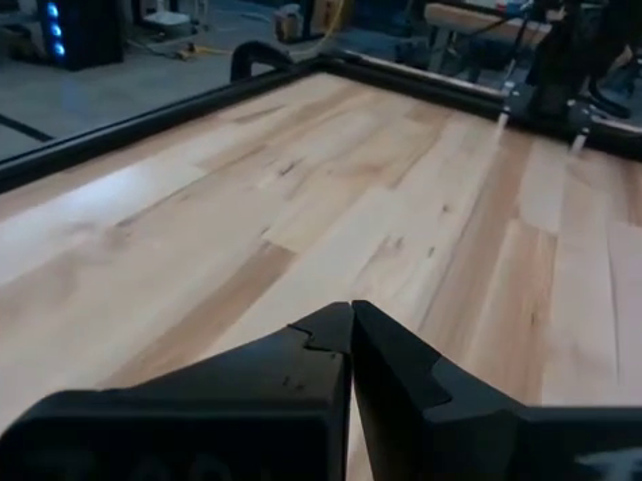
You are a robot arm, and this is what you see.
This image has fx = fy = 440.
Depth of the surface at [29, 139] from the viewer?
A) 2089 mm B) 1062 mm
A)
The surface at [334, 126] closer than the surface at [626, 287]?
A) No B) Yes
A)
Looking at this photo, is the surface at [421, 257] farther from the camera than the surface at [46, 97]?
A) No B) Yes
A)
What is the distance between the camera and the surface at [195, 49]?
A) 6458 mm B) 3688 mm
B)
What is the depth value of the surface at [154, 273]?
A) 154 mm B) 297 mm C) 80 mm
B)
